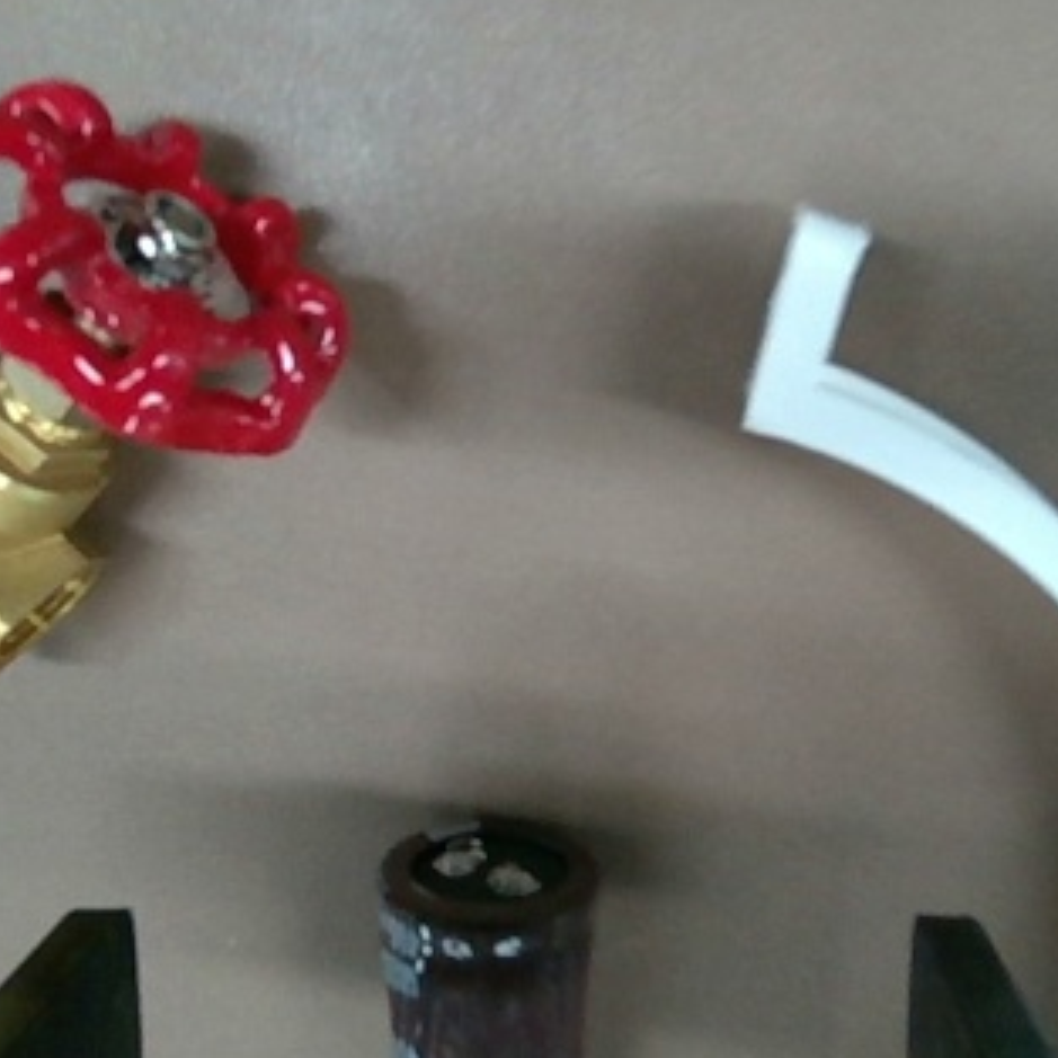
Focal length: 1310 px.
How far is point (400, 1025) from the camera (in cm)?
17.1
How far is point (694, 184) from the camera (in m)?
0.17
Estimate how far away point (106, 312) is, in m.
0.13
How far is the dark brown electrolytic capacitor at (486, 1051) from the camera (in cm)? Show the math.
Actual size ≈ 2.6 cm
Endpoints: (390, 1051), (583, 1051)
Apparent size = 583 − 390 = 193 px
Depth = focal length × actual size / apparent size = 1310 × 2.6 / 193 = 17.6 cm
